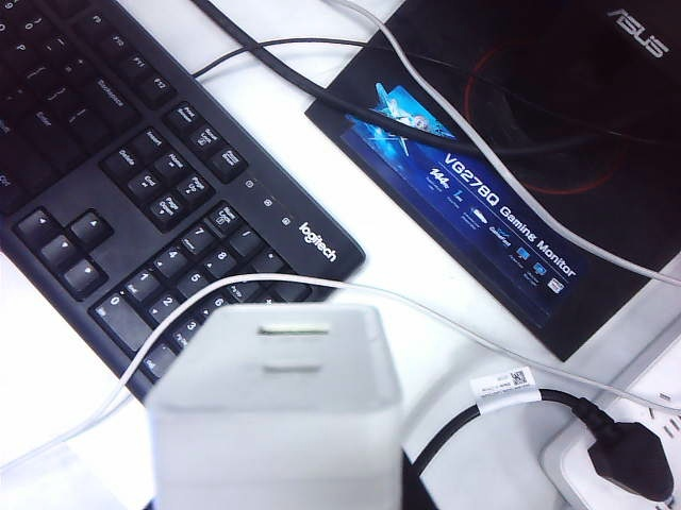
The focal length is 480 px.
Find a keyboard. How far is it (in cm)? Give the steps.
Pixel: (140, 197)
Edges: (31, 280), (213, 100)
Span in the image = sqrt((213 - 31)**2 + (280 - 100)**2) = 256 px
True span ~ 14.7 cm
Distance from the camera = focal length * true span / span in the image = 480 * 14.7 / 256 = 27.6 cm
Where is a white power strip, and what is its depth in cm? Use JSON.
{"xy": [651, 376], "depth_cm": 29.3}
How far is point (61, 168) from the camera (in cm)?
27.8
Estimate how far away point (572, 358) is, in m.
0.313
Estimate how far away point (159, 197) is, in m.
0.282
